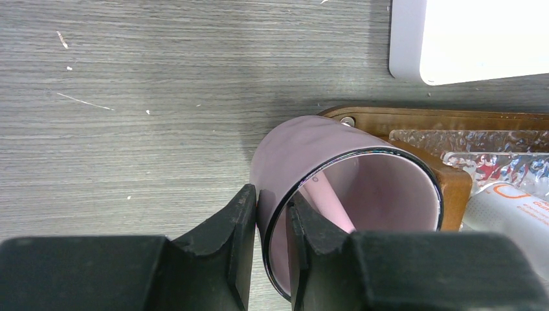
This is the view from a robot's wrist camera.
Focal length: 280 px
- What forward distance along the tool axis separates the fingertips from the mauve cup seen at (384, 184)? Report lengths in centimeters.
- Estimated 1.0 cm.
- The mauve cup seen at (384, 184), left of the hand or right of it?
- Right, judging by the image.
